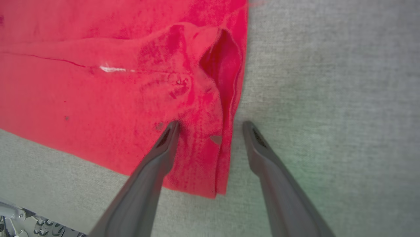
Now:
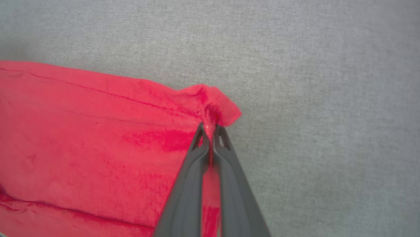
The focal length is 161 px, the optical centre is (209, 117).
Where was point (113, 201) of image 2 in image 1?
[86, 108]
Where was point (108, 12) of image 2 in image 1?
out of view
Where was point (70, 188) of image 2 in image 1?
[38, 107]
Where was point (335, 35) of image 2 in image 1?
out of view
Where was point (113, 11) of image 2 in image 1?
out of view
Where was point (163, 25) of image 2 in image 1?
out of view
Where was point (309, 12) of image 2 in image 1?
out of view
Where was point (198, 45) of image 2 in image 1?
out of view
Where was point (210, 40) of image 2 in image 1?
out of view
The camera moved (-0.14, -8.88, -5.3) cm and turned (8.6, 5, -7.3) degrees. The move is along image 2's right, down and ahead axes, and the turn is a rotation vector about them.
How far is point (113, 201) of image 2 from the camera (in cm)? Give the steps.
Match in image 1: (86, 108)
Lens distortion: small
Corrected for the turn = (86, 108) rotated by (-8.6, -5, 7.3) degrees = (64, 115)
Parallax in y = 115 - 201 = -86 px
Pixels from centre = 115 - 117 = -2 px
Depth = (focal length × move down - pixels from centre × move ahead) / parallax = (161 × (-8.88) - (-2) × (-5.3)) / (-86) = (-1429.68 - 10.6) / (-86) = -1440.28 / (-86) = 16.7 cm
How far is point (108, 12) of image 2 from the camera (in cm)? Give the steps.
Match in image 1: out of view, so can't triangulate
Depth by eye ≈ 20.6 cm
